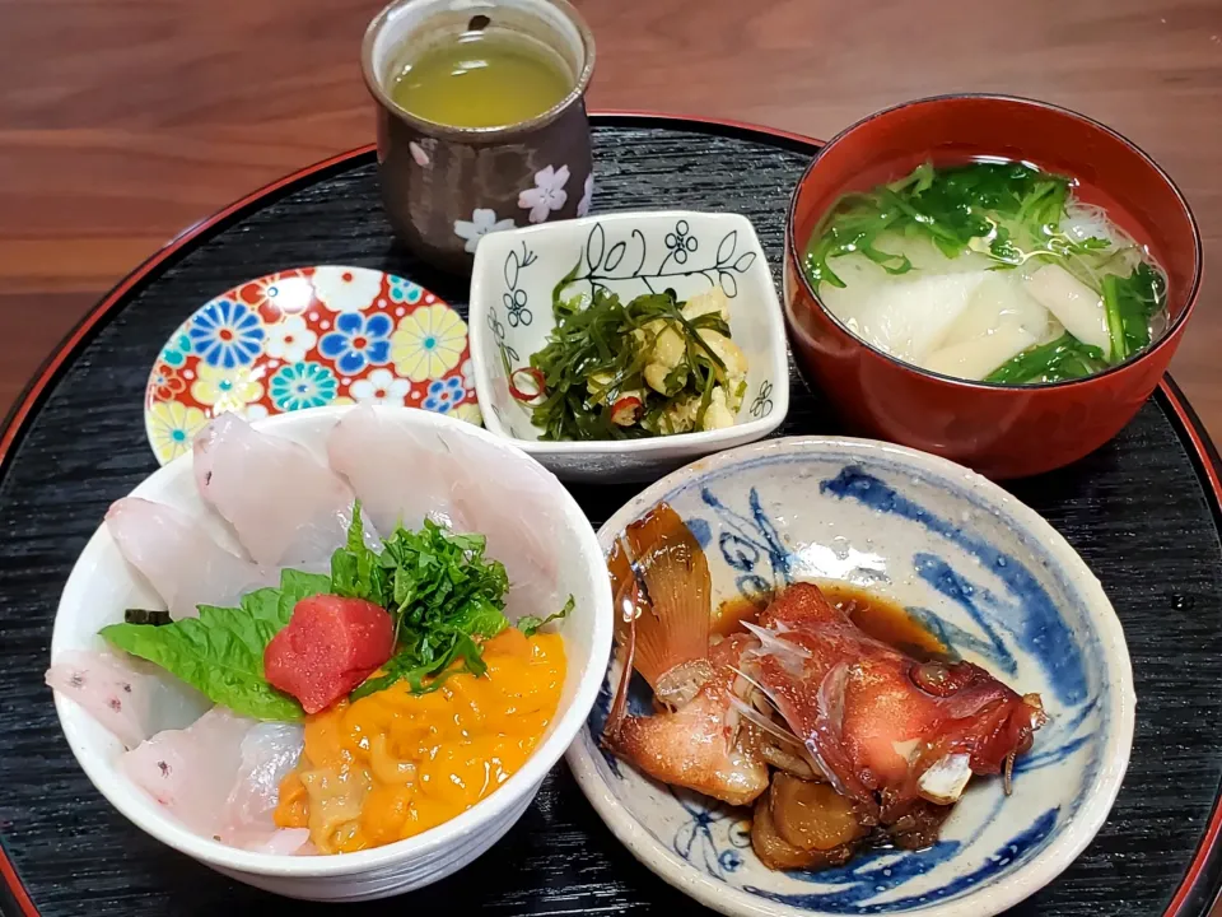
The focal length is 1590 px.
the white square bowl near (628, 277) width, estimated - 10 cm
the red lacquer soup bowl near (983, 405) width, estimated - 12 cm
the white bowl rim near (437, 833) width, estimated - 12 cm
the red bowl rim near (980, 383) estimated length - 11 cm
